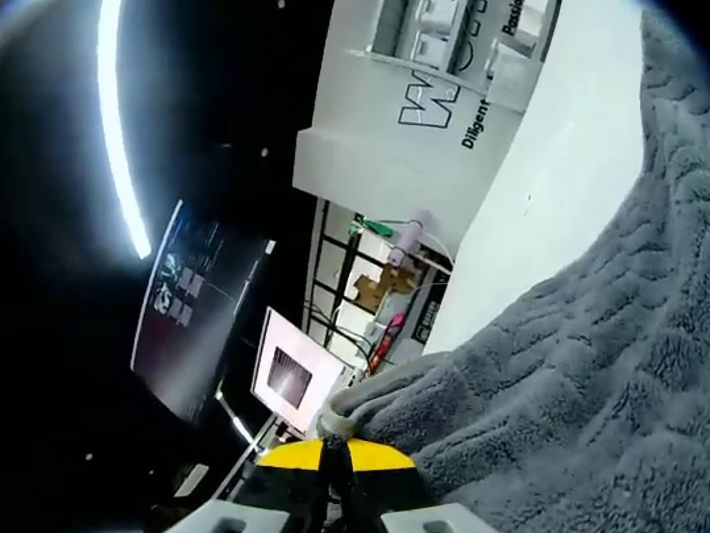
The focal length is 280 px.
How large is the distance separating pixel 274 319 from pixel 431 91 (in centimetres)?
209.7

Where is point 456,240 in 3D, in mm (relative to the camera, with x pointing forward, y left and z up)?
(2681, -1024, 285)

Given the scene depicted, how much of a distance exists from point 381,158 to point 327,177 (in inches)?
24.73

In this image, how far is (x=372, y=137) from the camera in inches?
93.83

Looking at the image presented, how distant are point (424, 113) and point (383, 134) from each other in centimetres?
44.1

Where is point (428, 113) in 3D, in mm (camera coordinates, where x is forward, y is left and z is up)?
(2029, -628, 1299)

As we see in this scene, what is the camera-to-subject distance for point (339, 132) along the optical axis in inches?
96.52

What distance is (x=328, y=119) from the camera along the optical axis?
2402 mm

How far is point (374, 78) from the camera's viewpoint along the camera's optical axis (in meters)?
1.999

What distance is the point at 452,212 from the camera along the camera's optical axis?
2.540 meters

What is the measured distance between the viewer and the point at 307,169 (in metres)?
2.808

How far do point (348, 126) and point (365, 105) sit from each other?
27.7cm

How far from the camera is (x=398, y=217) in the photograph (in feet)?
9.249

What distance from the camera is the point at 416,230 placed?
2779mm

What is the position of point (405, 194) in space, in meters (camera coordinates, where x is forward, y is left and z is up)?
(2.633, -0.491, 0.715)

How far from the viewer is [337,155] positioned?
103.07 inches
